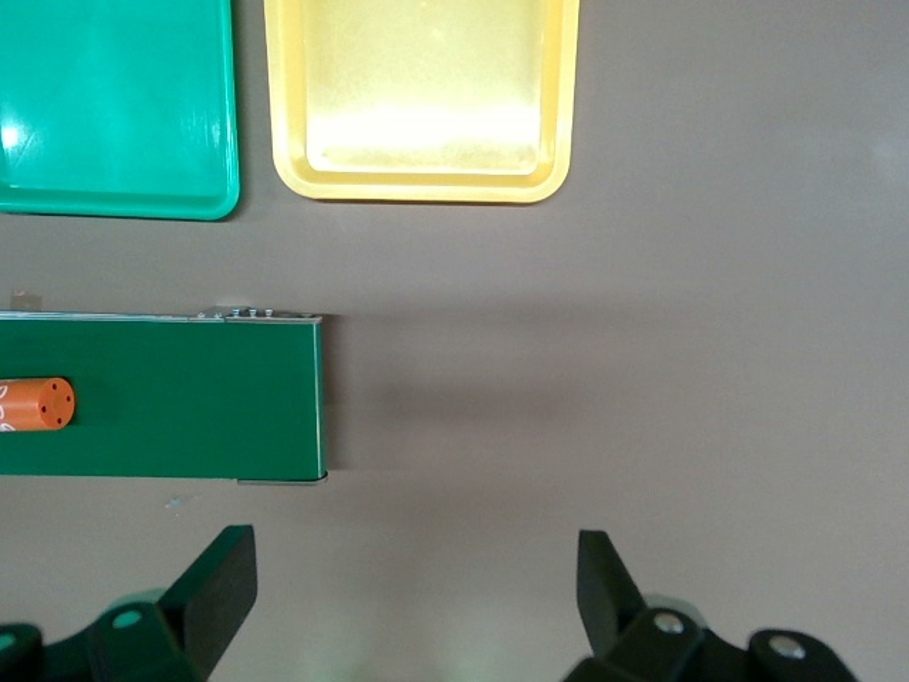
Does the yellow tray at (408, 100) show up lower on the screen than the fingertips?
no
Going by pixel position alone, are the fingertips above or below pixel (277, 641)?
above
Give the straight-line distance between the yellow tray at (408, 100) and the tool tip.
~17.4 inches
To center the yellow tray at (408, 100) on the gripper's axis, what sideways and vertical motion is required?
1.2 inches to the left, 9.5 inches up
